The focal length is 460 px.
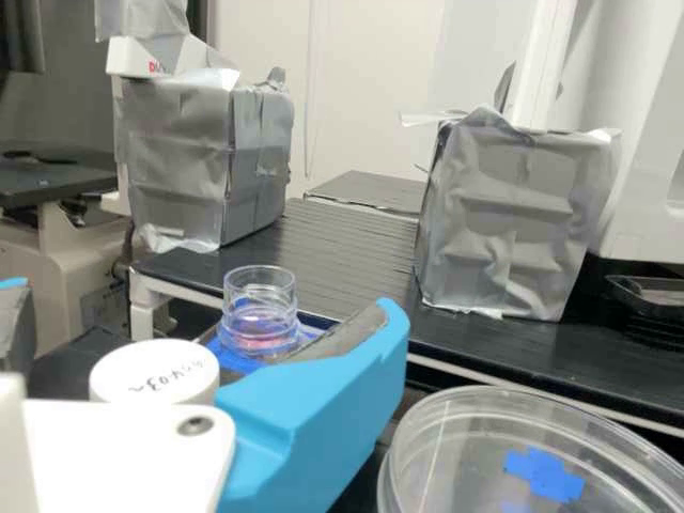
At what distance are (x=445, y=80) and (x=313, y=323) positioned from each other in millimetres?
377

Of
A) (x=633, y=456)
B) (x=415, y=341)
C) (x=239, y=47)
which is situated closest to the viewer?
(x=633, y=456)

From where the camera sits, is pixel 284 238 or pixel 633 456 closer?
pixel 633 456

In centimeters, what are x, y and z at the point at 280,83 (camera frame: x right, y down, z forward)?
(-6.3, -16.4, 44.5)

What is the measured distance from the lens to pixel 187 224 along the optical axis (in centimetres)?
34.9

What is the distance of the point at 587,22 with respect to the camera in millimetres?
318

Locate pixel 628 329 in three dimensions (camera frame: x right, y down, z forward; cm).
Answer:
(17.7, 4.6, 29.5)

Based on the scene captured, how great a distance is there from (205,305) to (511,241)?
0.192 m

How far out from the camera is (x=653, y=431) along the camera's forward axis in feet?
0.722

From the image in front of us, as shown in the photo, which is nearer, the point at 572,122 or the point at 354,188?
the point at 572,122

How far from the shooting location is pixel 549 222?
27.6 cm

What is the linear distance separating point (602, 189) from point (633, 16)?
0.357ft

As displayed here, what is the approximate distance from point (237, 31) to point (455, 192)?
42.41 inches

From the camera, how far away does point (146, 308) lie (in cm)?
30.9

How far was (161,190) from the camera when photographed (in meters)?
0.348

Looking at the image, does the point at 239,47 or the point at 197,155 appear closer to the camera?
the point at 197,155

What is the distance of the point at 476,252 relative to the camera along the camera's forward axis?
0.285m

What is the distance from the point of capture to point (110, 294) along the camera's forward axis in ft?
1.434

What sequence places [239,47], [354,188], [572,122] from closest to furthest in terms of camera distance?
[572,122]
[354,188]
[239,47]

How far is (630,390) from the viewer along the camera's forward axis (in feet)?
0.745

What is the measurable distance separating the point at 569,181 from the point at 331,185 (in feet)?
1.299

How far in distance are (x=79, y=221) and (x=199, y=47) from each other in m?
0.184

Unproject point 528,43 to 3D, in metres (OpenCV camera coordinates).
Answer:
(0.099, -0.116, 0.256)
